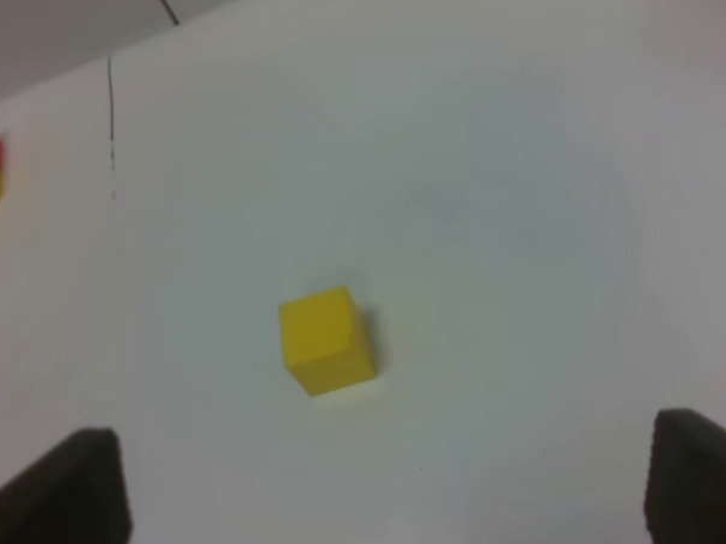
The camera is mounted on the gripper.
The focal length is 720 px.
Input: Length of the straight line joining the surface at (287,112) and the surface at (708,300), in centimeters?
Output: 34.4 centimeters.
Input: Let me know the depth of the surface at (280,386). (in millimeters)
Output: 434 millimeters.
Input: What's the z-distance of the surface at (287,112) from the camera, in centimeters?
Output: 58.8 centimeters.
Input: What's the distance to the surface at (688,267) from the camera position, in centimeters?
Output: 41.7 centimeters.
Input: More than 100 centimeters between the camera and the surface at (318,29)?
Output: No.
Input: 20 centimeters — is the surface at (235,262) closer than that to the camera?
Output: No.
